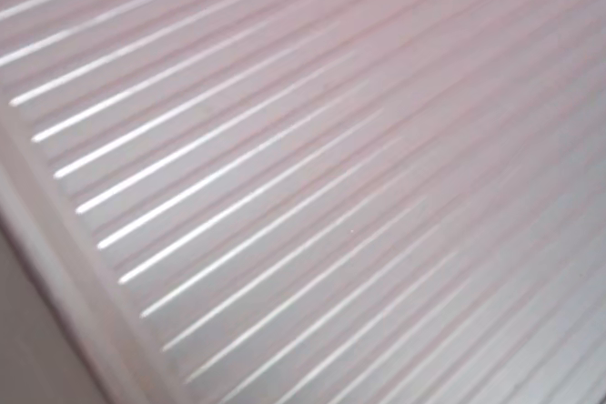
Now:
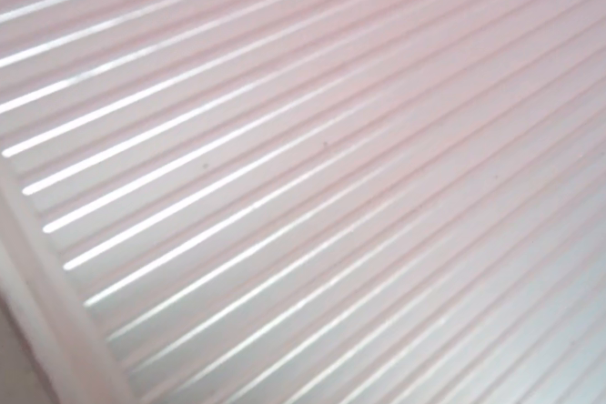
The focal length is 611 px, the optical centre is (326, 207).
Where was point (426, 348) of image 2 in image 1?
[432, 213]
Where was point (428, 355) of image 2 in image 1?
[434, 220]
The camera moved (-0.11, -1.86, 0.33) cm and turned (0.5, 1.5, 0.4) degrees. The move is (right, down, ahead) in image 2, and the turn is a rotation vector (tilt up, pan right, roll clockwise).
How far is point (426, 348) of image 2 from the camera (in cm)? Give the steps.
Same point in image 1: (432, 213)
Lens distortion: small, but non-square pixels can throw off triangulation
Depth by eye ≈ 9.4 cm
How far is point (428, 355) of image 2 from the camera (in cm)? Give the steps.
Same point in image 1: (434, 220)
Lens distortion: small, but non-square pixels can throw off triangulation
Depth by eye ≈ 9.4 cm
